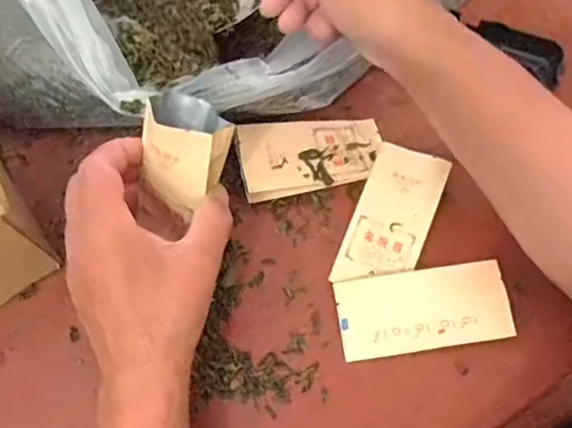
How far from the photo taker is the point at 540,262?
356 mm

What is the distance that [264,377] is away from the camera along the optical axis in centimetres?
36.6

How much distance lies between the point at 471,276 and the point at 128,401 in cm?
22.4

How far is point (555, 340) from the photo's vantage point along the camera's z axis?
357 mm

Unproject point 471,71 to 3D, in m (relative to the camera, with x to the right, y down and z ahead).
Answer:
(0.103, -0.078, 0.321)

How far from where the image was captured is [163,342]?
0.30m

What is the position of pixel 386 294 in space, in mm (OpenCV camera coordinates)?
(66, 53, 377)

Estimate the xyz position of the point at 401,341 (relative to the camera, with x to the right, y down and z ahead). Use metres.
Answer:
(0.075, 0.083, 0.369)

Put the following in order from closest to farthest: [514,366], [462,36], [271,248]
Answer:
1. [462,36]
2. [514,366]
3. [271,248]

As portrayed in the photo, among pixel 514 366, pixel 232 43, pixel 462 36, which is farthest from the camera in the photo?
pixel 232 43

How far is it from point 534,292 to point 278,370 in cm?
17.3

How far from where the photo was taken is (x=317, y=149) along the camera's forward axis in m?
0.42

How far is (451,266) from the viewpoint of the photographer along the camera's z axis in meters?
0.38

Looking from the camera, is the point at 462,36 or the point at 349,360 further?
the point at 349,360

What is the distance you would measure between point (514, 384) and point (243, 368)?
6.81 inches

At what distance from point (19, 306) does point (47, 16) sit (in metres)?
0.18

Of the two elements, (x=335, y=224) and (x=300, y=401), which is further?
(x=335, y=224)

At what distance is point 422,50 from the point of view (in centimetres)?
32.2

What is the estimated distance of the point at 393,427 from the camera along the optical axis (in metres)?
0.36

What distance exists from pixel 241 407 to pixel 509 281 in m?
0.19

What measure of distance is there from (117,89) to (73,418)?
207 millimetres

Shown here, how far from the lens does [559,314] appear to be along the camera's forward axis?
0.36 meters
